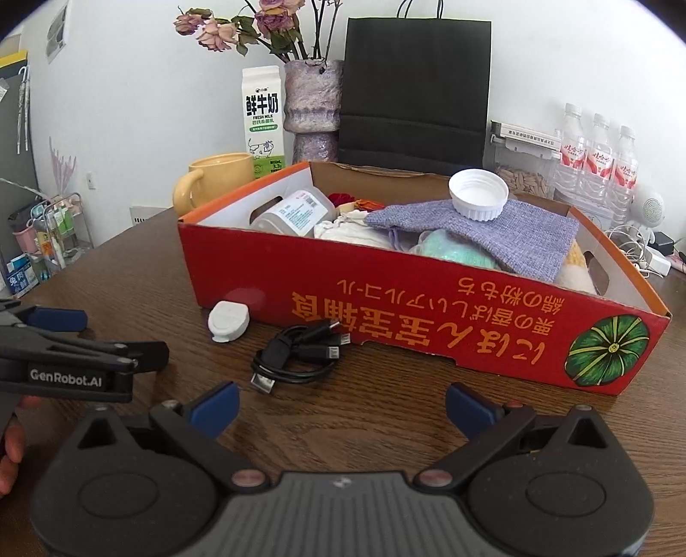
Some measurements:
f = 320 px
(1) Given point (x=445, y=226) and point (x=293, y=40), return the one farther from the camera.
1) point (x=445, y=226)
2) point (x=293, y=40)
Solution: 2
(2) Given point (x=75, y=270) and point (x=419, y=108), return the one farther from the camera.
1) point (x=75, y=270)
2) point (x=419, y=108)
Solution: 2
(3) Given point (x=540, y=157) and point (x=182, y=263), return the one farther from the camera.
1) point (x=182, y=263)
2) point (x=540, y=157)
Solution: 2
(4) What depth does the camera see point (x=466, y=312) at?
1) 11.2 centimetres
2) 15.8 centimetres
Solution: 2
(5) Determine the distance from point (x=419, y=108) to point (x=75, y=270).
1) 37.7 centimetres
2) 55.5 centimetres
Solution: 2
